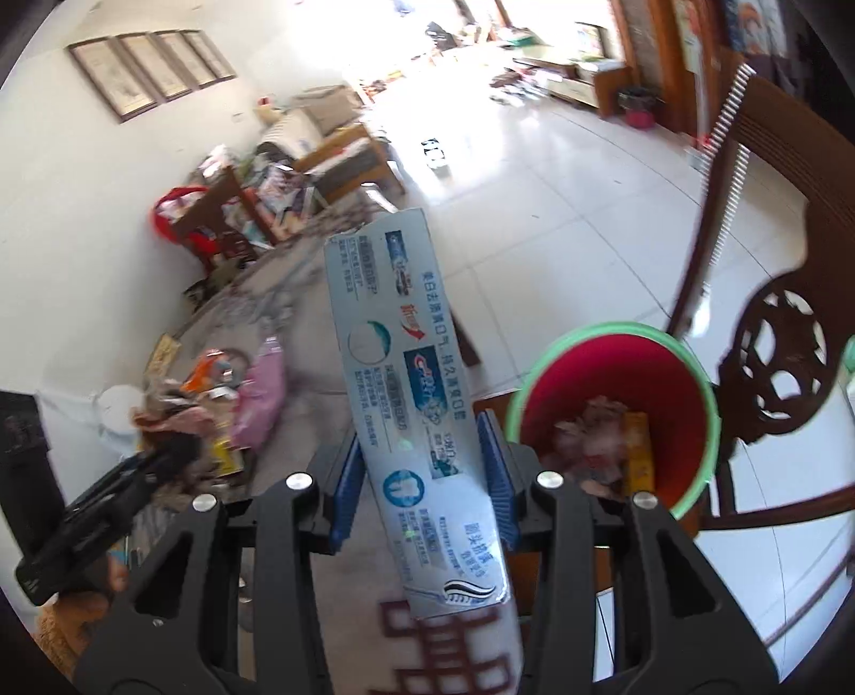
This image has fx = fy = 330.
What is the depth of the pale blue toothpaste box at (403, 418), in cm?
10.0
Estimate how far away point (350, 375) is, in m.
0.098
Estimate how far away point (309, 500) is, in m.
0.072
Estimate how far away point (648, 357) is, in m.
0.332
